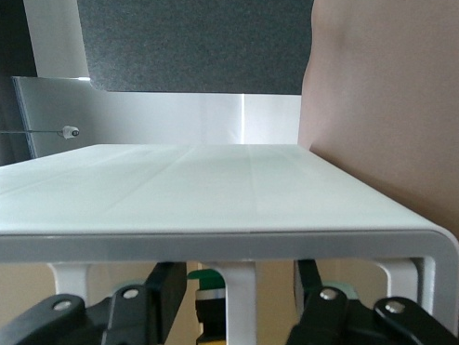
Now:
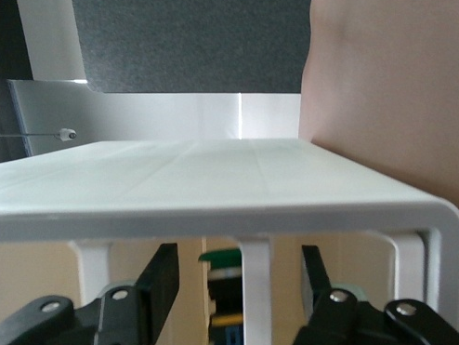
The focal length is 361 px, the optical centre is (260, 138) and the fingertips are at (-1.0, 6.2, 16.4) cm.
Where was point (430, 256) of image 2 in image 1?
[424, 285]
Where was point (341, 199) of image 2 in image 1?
[331, 224]
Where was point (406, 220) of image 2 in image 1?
[399, 248]
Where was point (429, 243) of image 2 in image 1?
[423, 271]
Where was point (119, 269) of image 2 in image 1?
[98, 290]
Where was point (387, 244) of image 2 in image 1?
[380, 270]
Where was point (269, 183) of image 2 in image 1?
[259, 201]
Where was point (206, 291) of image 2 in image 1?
[194, 311]
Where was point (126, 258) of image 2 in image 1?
[106, 279]
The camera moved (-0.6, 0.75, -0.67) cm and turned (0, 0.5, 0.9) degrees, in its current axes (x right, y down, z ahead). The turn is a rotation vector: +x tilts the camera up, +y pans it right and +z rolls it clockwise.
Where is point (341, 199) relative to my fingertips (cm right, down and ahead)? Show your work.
In image 1: (331, 224)
Lens distortion: small
With the camera's turn undone = (331, 224) rotated by (0, -0.5, -0.9) degrees = (329, 223)
Disparity in y = 223 - 199 = 24 px
Pixels from centre = 223 - 138 = 85 px
Depth = (focal length * move down - pixels from centre * move ahead) / disparity = (361 * 0.75 - 85 * (-0.67)) / 24 = (270.75 - (-56.95)) / 24 = 327.7 / 24 = 13.7 cm
Right of the camera = (x - centre x) * depth / focal length = (341 - 260) * 13.7 / 361 = 3.1 cm
Down from the camera = (y - centre y) * depth / focal length = (199 - 138) * 13.7 / 361 = 2.3 cm
From the fingertips = (right, down, depth) - fingertips = (3.1, 2.3, 13.7) - (-1.0, 6.2, 16.4) = (4.1, -3.9, -2.7) cm
Between the fingers? no
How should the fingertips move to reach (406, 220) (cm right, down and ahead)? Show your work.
In image 1: (399, 248)
Lens distortion: small
With the camera's turn undone = (399, 248) rotated by (0, -0.5, -0.9) degrees = (397, 245)
Disparity in y = 245 - 220 = 25 px
Pixels from centre = 245 - 138 = 107 px
Depth = (focal length * move down - pixels from centre * move ahead) / disparity = (361 * 0.75 - 107 * (-0.67)) / 25 = (270.75 - (-71.69)) / 25 = 342.44 / 25 = 13.7 cm
Right of the camera = (x - centre x) * depth / focal length = (406 - 260) * 13.7 / 361 = 5.5 cm
Down from the camera = (y - centre y) * depth / focal length = (220 - 138) * 13.7 / 361 = 3.1 cm
From the fingertips = (right, down, depth) - fingertips = (5.5, 3.1, 13.7) - (-1.0, 6.2, 16.4) = (6.5, -3.1, -2.7) cm
Between the fingers? no
